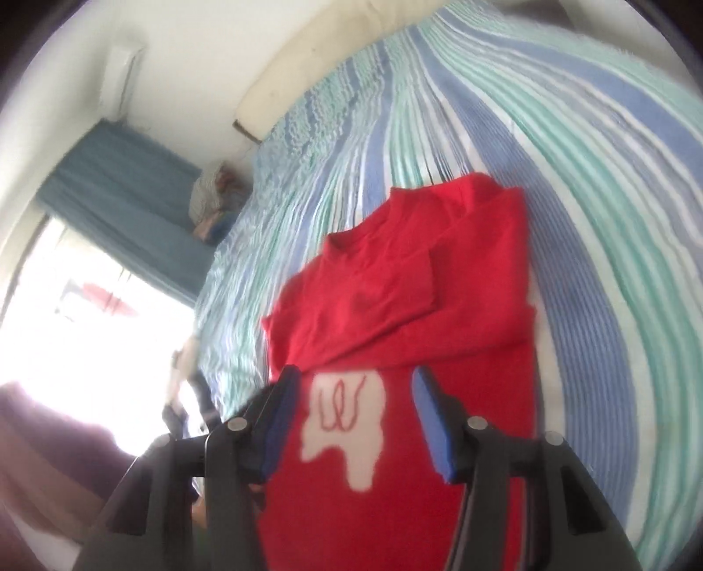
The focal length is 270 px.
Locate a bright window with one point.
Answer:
(87, 320)

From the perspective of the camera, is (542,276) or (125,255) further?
(125,255)

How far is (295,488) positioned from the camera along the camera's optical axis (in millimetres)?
237

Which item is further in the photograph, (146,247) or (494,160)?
(146,247)

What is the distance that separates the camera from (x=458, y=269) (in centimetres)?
21.7

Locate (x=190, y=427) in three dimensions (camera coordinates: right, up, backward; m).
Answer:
(-0.456, -0.348, -0.594)

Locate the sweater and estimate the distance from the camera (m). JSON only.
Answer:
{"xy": [418, 281], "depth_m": 0.248}

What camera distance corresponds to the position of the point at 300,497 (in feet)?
0.741

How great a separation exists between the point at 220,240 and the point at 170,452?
2.304 meters

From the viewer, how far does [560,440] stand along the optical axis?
5.8 centimetres

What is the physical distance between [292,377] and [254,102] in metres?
1.953

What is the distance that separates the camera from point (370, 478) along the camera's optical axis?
7.38 inches

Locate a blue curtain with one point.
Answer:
(124, 193)

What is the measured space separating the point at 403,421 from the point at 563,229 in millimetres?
202

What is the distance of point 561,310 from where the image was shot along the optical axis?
14.9 centimetres

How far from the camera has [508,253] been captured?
0.182 metres

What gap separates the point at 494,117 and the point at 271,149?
1518 mm

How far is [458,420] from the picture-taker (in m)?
0.078

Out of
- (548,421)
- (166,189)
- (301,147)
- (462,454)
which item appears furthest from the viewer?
(166,189)

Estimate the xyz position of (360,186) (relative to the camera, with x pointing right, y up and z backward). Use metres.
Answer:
(0.012, 0.196, -0.433)
